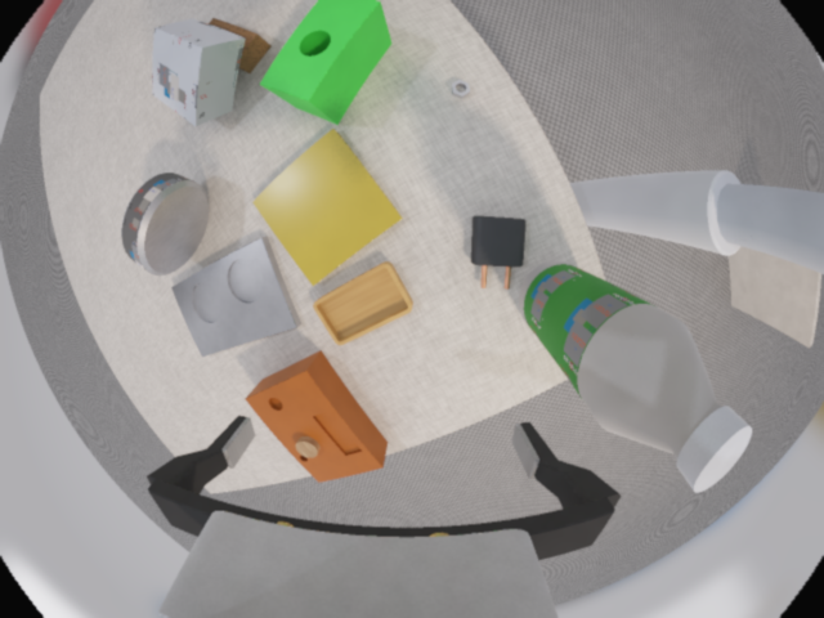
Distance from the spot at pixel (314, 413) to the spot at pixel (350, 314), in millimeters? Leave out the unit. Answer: 93
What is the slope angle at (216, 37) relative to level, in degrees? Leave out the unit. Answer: 55
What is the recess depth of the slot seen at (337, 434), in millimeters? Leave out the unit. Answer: 4
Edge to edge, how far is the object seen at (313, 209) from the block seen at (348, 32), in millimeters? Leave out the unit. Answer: 5
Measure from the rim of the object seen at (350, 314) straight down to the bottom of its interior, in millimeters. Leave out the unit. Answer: 8
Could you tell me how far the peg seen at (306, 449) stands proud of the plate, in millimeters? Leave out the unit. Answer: 8
